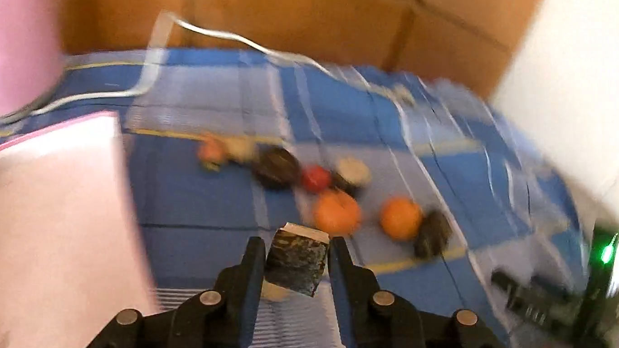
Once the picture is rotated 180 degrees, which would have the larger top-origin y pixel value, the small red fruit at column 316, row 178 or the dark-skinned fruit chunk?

the small red fruit

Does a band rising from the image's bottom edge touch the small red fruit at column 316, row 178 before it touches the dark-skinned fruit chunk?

no

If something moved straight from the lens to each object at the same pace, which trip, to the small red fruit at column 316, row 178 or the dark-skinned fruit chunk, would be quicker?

the dark-skinned fruit chunk

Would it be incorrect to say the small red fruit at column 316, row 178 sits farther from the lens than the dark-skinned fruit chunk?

no

